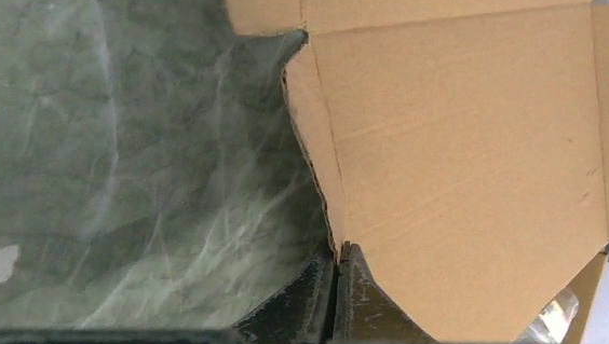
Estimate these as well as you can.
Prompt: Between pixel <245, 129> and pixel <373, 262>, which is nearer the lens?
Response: pixel <245, 129>

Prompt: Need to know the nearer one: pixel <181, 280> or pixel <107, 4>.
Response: pixel <107, 4>

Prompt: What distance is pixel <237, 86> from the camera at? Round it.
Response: about 0.16 m

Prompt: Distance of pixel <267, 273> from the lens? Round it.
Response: about 0.19 m

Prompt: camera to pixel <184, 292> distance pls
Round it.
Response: about 0.17 m

